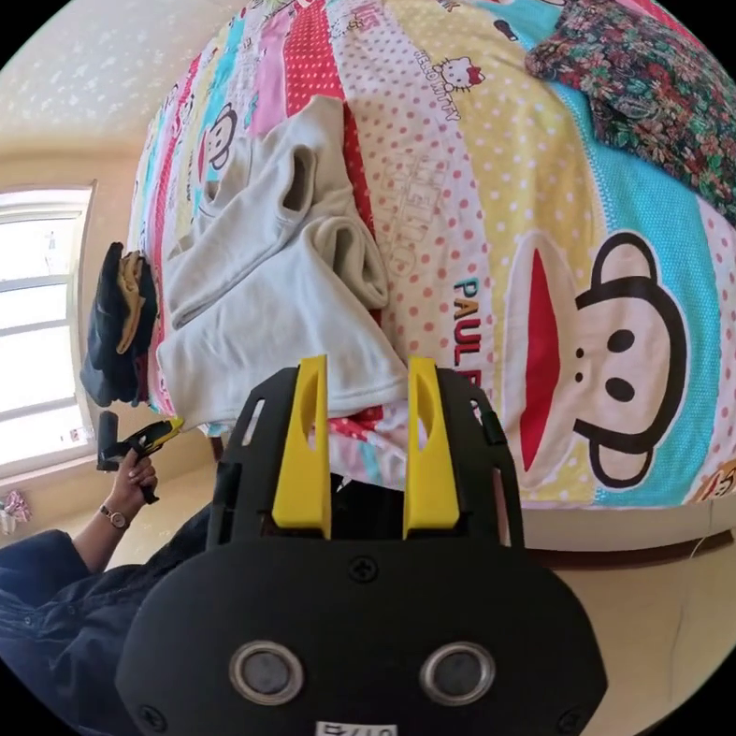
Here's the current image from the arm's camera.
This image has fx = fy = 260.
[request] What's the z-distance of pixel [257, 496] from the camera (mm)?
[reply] I'd estimate 62 millimeters.
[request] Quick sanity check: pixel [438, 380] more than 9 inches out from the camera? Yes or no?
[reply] no
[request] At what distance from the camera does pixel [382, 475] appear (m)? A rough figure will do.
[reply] Depth: 0.28 meters.
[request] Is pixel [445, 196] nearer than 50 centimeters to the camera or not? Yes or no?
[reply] yes
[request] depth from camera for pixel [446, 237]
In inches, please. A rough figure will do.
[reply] Somewhere near 8 inches.
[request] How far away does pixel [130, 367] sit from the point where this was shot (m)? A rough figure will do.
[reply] Its depth is about 0.73 meters.
